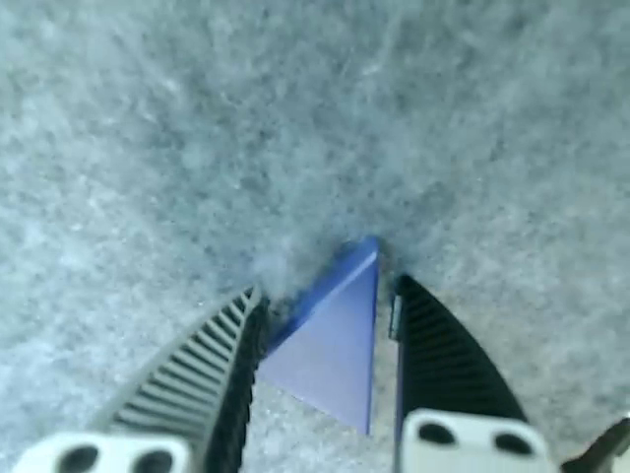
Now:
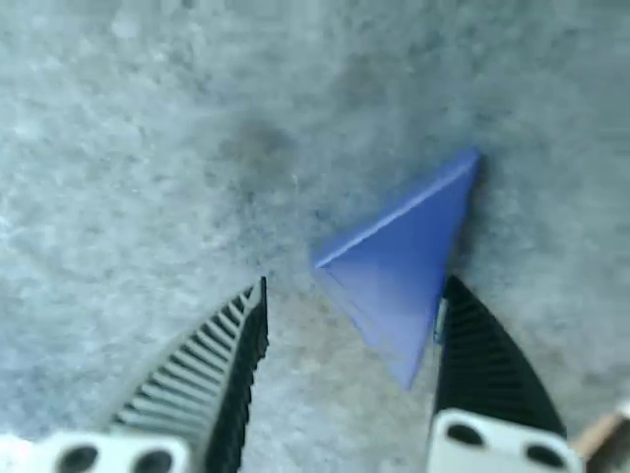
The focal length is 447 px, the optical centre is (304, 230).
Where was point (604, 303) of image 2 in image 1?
[612, 337]
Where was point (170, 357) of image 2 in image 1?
on the gripper
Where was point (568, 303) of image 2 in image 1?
[585, 342]
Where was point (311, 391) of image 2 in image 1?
[364, 444]
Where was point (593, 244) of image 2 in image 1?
[608, 296]
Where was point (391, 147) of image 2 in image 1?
[450, 241]
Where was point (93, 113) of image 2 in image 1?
[150, 242]
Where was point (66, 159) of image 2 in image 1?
[119, 286]
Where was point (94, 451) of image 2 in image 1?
on the gripper
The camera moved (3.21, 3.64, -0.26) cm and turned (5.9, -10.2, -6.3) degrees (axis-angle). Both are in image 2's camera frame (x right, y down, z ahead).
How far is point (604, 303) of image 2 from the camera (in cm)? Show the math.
Match in image 1: (612, 337)
Lens distortion: small
Corrected for the turn = (612, 337) rotated by (-5.9, 10.2, 6.3) degrees = (743, 454)
Shift in y = 454 - 303 = 151 px
Pixels from centre = 454 - 230 = 224 px
Depth = (focal length * move down - pixels from centre * move ahead) / shift = (447 * 3.64 - 224 * (-0.26)) / 151 = (1627.08 - (-58.24)) / 151 = 1685.32 / 151 = 11.2 cm
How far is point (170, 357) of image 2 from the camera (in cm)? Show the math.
Match in image 1: it moves with the camera, so can't triangulate
Depth by eye ~ 9.3 cm
